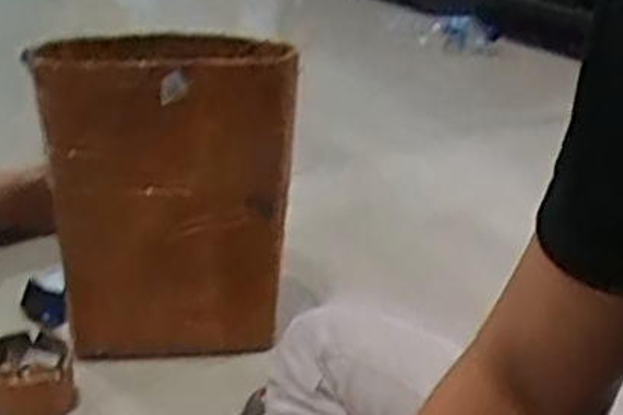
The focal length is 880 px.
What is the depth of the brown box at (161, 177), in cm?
81.6
